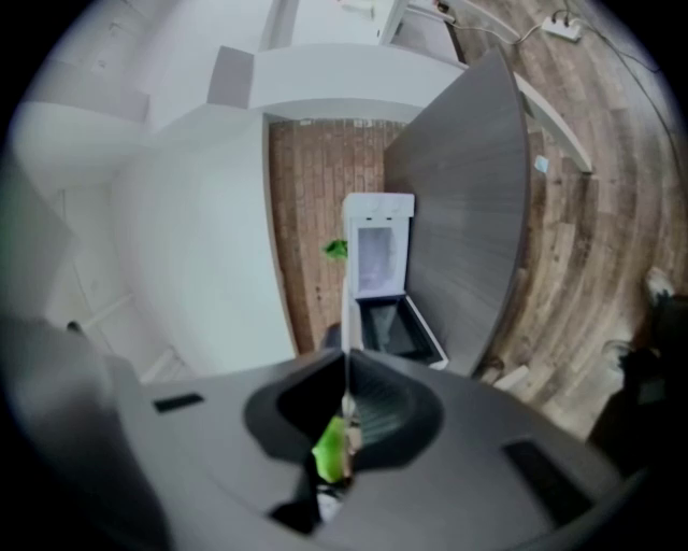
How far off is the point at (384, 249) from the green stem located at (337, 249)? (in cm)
26.5 centimetres
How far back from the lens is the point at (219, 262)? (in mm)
820 millimetres
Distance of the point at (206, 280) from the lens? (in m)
0.851 metres
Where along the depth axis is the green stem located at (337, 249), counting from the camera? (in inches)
26.3 inches
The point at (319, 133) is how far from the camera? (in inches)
28.9 inches
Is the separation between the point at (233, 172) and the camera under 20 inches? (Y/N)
N
